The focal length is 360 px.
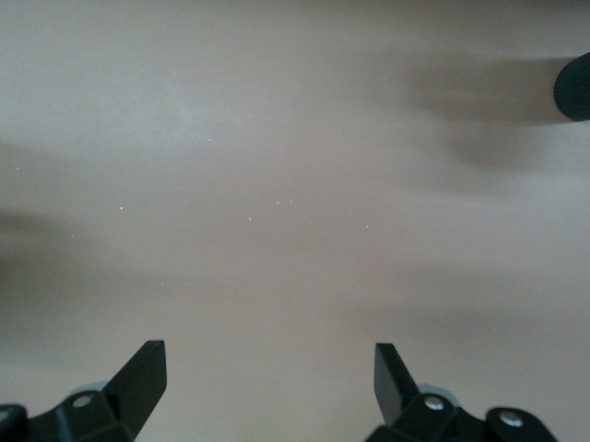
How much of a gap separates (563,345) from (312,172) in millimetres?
513

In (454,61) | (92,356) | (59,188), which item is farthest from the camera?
(92,356)

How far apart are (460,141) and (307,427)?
1.840 feet

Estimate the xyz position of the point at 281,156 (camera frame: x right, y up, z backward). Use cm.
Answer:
(-2.5, 10.7, -57.6)

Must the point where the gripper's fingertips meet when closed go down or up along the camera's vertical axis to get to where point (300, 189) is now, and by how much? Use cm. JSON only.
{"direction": "up", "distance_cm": 11.4}

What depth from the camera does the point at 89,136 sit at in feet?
1.931

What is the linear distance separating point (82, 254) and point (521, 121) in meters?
0.757

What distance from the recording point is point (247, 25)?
550 mm

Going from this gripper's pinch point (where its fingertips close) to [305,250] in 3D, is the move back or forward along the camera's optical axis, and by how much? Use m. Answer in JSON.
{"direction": "forward", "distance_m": 0.432}

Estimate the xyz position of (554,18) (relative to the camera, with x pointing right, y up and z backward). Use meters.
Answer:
(0.381, 0.302, -0.525)

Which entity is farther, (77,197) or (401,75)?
(77,197)

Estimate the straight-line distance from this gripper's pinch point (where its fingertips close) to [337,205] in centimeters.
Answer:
43.5

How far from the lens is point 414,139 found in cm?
56.1

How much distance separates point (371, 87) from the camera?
0.553 m

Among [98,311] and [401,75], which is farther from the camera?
[98,311]

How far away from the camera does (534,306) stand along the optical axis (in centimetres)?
58.9

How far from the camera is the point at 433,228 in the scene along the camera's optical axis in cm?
57.9

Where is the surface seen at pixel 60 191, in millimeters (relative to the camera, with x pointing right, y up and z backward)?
(-405, 54, -605)

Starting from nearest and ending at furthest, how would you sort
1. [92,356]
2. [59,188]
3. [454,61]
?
[454,61]
[59,188]
[92,356]

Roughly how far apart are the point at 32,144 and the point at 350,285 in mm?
587

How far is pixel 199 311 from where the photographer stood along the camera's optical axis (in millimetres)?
622

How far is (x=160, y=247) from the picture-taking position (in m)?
0.609

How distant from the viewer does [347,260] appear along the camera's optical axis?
595 millimetres

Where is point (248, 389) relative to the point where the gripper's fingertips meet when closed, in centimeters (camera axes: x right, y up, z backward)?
(-7.7, -24.2, -47.4)

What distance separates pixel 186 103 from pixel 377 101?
304 millimetres

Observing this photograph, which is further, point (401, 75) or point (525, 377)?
point (525, 377)

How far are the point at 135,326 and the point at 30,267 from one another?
0.213 m
